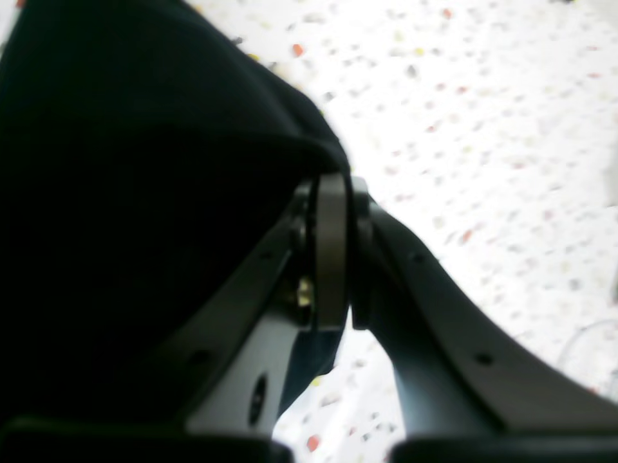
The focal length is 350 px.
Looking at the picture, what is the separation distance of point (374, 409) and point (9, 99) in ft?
1.114

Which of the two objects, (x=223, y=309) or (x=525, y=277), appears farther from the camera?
(x=525, y=277)

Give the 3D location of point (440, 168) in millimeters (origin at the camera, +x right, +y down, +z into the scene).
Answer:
(126, -60, 328)

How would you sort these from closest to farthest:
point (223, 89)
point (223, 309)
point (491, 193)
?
1. point (223, 309)
2. point (223, 89)
3. point (491, 193)

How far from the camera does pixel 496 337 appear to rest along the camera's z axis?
0.193ft

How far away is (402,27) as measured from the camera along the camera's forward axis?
33.1 cm

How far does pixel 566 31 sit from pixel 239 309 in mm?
507

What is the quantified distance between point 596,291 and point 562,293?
0.051 metres

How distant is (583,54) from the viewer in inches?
15.24

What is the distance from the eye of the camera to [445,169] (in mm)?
329

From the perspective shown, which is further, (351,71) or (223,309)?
(351,71)

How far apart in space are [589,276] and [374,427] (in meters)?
0.288

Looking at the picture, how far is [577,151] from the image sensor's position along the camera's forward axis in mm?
372

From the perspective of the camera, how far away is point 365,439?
29.2cm

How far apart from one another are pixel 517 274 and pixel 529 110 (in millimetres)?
178

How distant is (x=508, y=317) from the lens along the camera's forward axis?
33.4 centimetres

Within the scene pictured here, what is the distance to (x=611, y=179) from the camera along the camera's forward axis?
0.382 metres

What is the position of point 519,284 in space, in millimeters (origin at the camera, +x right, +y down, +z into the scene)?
(214, 54, 340)

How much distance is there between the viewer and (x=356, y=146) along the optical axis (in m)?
0.309

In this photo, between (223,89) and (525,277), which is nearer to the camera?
(223,89)

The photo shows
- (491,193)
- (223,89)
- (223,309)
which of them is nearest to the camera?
(223,309)

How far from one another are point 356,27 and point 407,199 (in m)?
0.163

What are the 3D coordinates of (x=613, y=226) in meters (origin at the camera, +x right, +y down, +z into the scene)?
(0.352, -0.006, 0.376)
